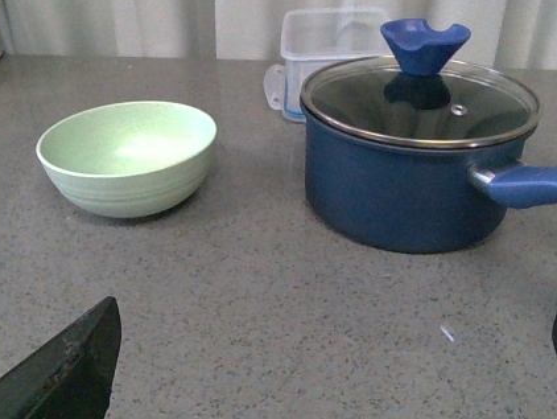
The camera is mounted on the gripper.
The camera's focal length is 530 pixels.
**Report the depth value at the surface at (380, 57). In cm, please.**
~43.4 centimeters

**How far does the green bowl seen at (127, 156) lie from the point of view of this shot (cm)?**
~45.4 centimeters

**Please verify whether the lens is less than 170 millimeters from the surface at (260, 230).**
no

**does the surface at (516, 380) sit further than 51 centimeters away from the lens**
no

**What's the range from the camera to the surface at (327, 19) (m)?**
~0.704 meters

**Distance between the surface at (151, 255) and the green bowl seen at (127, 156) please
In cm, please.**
~12.6 centimeters

